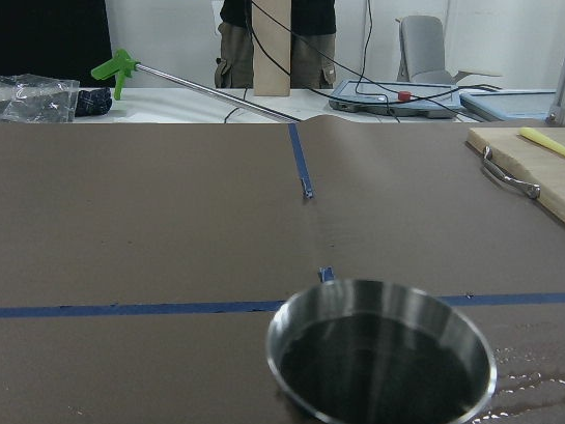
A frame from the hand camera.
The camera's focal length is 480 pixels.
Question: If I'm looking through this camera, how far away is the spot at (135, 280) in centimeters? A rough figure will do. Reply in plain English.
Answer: Somewhere near 33 centimetres.

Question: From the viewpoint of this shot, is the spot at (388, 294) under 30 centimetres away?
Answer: Yes.

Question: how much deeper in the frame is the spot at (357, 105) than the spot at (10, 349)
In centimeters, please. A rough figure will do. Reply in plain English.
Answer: Estimated 82 centimetres.

